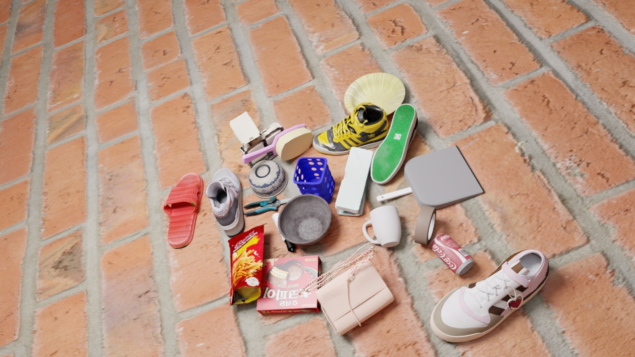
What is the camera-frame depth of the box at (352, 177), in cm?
124.9
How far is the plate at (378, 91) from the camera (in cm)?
139.7
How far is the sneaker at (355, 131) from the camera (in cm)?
130.6
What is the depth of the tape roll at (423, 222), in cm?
110.6
